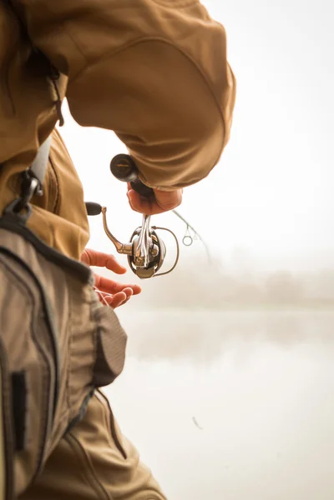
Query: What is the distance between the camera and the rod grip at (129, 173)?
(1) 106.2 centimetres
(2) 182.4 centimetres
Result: 1
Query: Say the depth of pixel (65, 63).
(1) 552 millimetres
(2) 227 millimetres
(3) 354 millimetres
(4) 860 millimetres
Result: 4
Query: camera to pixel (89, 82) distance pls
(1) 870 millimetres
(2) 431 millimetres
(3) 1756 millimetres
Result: 1
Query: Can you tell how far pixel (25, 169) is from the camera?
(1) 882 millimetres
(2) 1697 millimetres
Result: 1
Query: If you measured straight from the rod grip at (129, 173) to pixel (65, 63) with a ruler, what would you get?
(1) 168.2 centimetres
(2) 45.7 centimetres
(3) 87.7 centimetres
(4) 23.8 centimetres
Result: 4
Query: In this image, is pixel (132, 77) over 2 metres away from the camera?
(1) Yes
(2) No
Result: 2
